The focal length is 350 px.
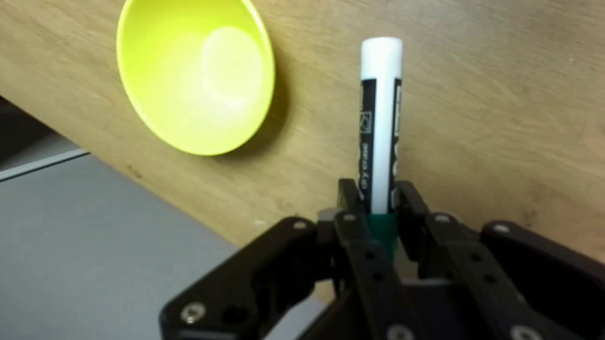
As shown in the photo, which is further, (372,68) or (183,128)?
(183,128)

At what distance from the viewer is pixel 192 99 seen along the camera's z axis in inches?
15.78

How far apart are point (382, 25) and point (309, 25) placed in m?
0.07

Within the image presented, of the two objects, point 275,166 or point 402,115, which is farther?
point 275,166

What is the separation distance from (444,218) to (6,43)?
2.092ft

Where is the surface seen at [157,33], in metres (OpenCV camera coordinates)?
(-0.149, -0.141, 0.362)

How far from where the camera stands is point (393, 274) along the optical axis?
0.09 meters

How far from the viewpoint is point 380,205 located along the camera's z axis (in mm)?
151

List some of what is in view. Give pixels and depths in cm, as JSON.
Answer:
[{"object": "yellow bowl", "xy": [198, 88], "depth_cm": 40.3}]

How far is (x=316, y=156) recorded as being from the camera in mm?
390

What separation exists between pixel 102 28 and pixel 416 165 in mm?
410

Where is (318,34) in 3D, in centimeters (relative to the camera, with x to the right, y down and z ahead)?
(1.6, -13.5, 34.6)

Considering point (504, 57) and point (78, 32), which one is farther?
point (78, 32)

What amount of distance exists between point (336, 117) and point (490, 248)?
0.864 ft

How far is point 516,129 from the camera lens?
0.32 m

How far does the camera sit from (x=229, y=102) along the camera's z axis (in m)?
0.40

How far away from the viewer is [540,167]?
31.8 cm

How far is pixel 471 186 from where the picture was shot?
34.5cm
